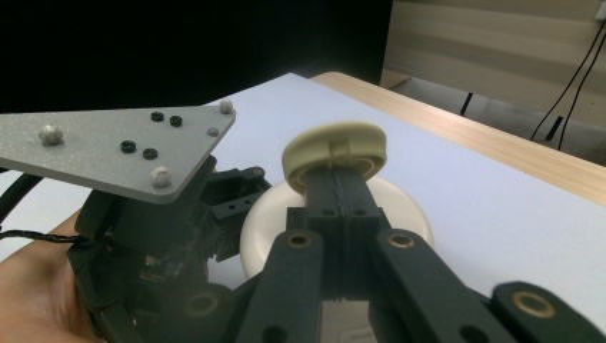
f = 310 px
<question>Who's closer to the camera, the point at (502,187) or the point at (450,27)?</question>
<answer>the point at (502,187)</answer>
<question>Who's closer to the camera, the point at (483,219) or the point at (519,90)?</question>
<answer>the point at (483,219)</answer>
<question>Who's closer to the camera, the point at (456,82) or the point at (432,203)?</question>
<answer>the point at (432,203)</answer>
